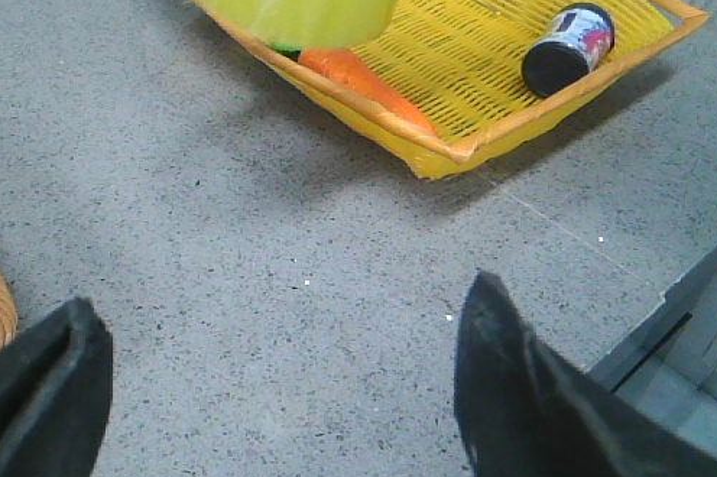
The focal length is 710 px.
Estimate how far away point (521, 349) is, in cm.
9.3
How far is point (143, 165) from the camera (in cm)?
47.6
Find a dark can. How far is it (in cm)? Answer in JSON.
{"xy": [578, 39], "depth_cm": 50.3}
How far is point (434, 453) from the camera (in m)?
0.327
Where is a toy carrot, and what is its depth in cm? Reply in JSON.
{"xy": [341, 65], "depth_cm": 50.0}
